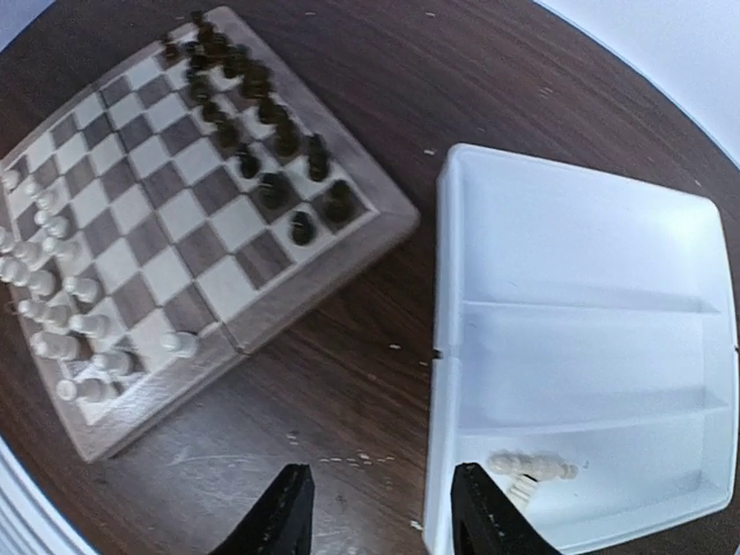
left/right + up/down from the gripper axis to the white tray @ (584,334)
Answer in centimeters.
15.4 centimeters to the right, 6.0 centimeters down.

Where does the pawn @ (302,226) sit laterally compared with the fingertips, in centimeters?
4.5 centimeters to the left.

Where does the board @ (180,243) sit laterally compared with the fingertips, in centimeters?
13.0 centimeters to the left.

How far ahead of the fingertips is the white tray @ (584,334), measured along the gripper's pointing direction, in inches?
6.3 inches.

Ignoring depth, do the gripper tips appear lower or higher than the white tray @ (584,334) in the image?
Lower.

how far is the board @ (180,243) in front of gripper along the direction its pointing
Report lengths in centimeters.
16.1 centimeters.

